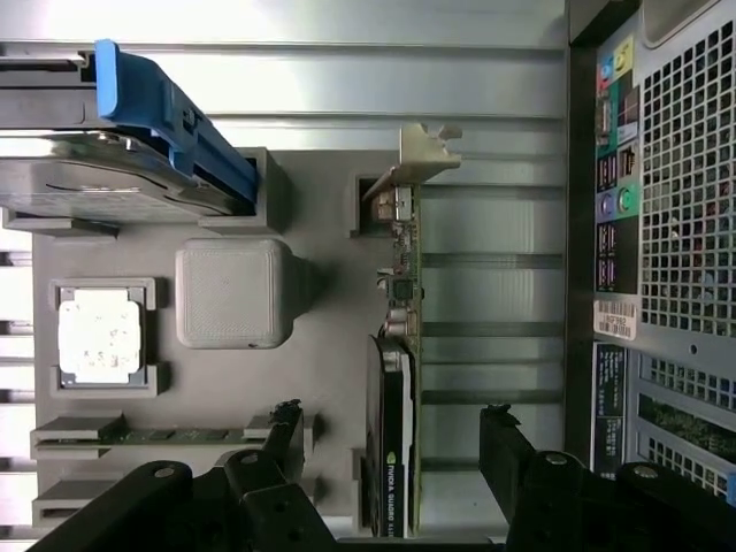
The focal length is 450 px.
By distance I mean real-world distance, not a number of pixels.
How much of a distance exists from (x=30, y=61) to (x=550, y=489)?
149mm

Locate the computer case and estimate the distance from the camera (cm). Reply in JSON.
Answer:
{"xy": [679, 173], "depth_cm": 18.4}

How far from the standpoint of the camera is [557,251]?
261 millimetres

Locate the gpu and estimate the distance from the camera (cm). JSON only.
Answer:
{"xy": [399, 346], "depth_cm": 18.6}

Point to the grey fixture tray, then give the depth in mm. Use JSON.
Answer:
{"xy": [323, 346], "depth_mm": 256}

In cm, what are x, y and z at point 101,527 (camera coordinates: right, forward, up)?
(-4.5, 7.6, -4.2)

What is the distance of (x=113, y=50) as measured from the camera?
0.09 meters

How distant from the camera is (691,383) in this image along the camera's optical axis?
0.658 ft

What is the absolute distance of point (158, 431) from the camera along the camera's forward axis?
0.25m

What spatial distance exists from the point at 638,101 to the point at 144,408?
29.8 cm

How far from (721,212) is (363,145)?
17.1 cm

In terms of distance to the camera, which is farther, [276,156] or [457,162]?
[276,156]

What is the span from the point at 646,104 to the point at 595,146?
0.04m

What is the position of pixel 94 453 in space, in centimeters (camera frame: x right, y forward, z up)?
(-13.9, 22.9, -8.8)

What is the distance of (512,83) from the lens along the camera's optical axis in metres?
0.26

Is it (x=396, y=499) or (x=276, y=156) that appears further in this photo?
(x=276, y=156)

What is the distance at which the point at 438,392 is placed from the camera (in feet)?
0.86

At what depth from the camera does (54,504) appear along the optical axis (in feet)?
0.76

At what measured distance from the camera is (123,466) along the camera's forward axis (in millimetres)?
254

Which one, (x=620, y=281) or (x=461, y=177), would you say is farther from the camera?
(x=461, y=177)
